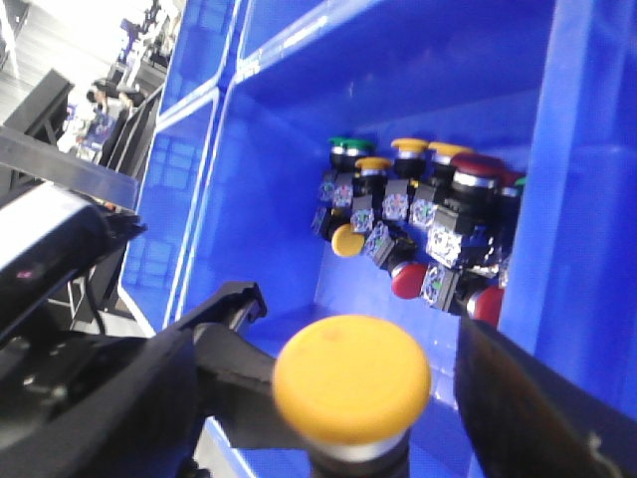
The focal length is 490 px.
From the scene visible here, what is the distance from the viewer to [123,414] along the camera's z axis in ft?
0.261

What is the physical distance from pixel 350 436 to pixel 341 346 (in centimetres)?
2.0

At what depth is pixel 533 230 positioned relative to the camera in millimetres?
159

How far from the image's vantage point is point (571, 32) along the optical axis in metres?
0.161

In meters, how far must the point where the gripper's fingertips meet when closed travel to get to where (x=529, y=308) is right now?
0.075

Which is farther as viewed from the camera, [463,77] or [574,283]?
[463,77]

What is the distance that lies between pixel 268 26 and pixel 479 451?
1.782 ft

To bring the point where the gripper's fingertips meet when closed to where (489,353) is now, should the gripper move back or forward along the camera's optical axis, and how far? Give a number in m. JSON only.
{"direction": "back", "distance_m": 0.021}

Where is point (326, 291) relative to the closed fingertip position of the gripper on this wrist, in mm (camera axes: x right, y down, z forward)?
(5, 41, 451)

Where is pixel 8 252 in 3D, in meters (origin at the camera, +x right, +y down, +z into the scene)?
(-0.097, 0.007, 0.152)

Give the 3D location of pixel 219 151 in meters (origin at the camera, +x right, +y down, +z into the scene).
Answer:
(-0.115, -0.085, 0.544)

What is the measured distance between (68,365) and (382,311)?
0.338 meters

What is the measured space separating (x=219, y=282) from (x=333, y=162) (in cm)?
18.6

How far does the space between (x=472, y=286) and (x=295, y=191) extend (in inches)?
11.35

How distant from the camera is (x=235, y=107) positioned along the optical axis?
534mm

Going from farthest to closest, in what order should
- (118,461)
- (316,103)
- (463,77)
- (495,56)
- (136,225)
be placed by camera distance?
(316,103), (463,77), (495,56), (136,225), (118,461)

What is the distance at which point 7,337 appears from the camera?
6.31 inches

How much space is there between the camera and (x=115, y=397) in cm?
8.3

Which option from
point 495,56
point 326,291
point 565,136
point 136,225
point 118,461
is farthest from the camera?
point 326,291

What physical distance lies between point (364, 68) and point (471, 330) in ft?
1.061

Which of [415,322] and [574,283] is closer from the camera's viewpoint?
[574,283]

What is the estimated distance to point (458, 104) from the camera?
0.427 meters

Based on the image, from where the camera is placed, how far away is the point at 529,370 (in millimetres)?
88

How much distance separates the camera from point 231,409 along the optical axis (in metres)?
0.159

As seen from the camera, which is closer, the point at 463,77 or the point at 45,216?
the point at 45,216

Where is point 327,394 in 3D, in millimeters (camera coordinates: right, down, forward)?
(1, 32, 94)

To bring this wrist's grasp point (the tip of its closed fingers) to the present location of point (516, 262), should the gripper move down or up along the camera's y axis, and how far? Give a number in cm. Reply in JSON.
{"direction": "up", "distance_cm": 2.1}
